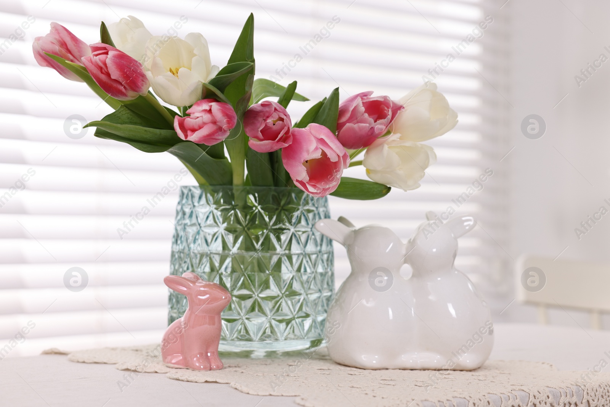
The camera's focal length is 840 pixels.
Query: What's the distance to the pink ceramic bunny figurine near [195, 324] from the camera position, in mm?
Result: 736 mm
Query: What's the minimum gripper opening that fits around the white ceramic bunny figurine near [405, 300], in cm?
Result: 17.2 cm
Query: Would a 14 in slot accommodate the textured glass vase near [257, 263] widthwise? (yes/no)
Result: yes
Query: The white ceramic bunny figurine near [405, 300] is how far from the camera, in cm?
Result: 76.3 cm
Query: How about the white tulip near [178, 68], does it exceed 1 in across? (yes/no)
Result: yes
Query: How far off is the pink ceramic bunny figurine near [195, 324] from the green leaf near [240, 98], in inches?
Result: 7.9 in
